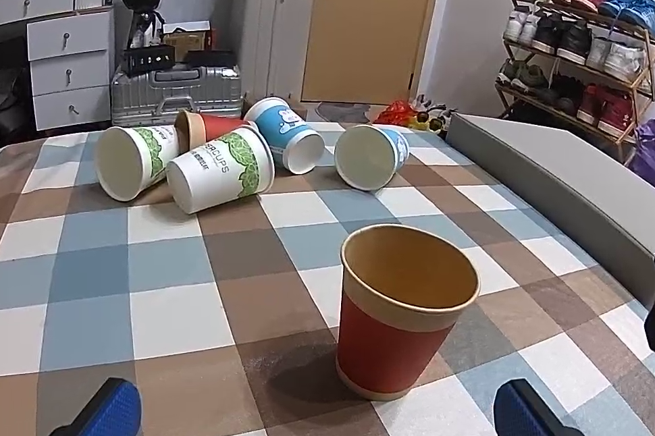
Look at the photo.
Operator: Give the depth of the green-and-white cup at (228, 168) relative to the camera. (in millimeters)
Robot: 350
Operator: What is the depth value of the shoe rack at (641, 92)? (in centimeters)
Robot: 104.2
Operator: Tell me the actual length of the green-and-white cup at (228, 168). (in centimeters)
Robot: 9.7
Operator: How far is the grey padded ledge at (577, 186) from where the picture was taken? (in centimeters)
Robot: 45.2
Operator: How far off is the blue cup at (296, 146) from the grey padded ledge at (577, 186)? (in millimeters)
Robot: 358
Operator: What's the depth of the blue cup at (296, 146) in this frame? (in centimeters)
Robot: 43.4
